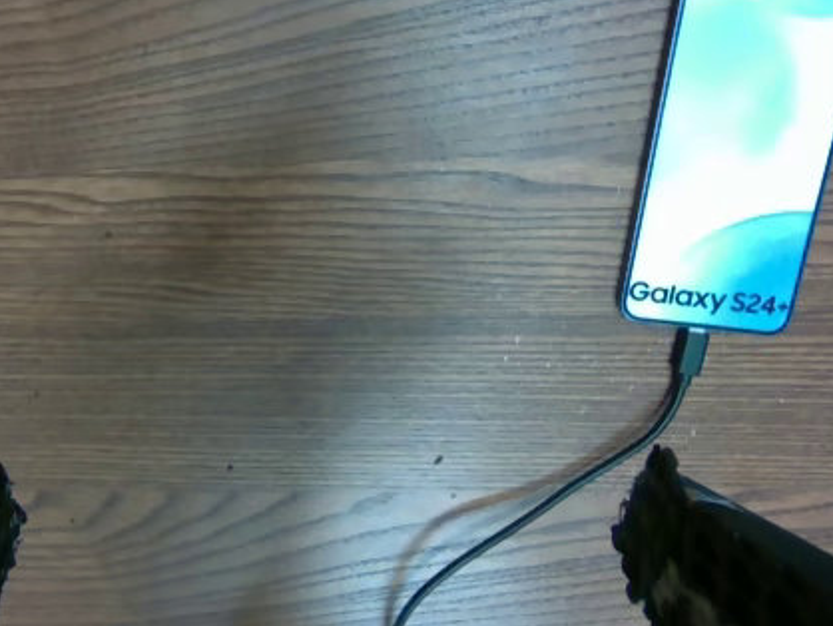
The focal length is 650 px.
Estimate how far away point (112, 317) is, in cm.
31.5
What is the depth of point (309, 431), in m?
0.322
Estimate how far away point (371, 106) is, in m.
0.289
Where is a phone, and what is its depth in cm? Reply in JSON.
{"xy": [774, 8], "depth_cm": 26.3}
